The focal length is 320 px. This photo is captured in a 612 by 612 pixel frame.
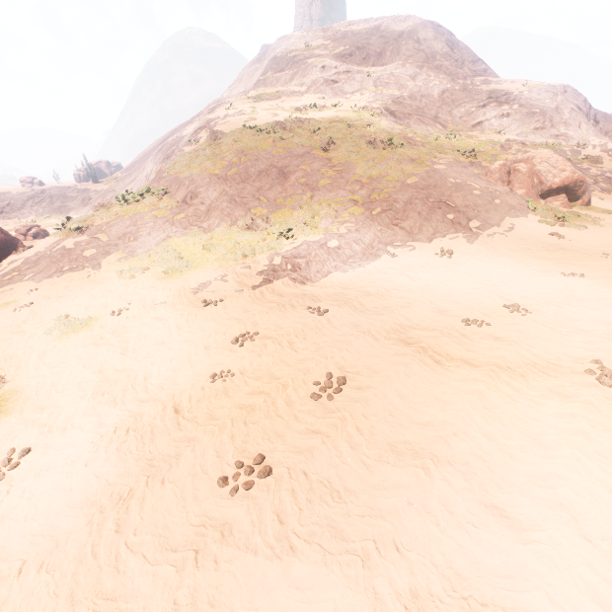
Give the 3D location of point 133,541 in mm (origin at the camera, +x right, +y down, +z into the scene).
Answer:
(-2023, 2760, 3682)

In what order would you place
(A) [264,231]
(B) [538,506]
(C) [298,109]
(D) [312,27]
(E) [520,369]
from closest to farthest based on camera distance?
(B) [538,506], (E) [520,369], (A) [264,231], (C) [298,109], (D) [312,27]

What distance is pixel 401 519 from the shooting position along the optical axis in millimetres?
3697

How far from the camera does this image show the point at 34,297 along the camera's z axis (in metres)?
10.5

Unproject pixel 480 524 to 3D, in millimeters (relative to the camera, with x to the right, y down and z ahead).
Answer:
(1960, 2465, 3581)

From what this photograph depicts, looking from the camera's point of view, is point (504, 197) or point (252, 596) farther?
point (504, 197)

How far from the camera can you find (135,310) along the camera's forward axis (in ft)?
28.5

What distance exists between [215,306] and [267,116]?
22.3 m

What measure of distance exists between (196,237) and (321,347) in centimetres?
823

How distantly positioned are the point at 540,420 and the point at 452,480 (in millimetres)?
1964

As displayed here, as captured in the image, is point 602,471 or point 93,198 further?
point 93,198

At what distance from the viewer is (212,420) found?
5378mm

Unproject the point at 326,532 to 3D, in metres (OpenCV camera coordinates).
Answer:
(0.23, 2.60, 3.62)

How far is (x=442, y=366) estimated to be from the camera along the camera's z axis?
248 inches

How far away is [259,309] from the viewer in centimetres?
901

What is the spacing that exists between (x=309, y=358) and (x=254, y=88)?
147 feet

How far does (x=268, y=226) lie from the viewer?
508 inches

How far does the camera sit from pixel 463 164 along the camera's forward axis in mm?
18173

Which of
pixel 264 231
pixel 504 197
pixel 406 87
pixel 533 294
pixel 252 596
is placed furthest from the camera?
pixel 406 87

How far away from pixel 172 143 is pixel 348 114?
21059 millimetres

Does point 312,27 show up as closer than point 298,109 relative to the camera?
No

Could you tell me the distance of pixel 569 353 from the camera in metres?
6.39

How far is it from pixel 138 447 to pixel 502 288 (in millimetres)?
10128
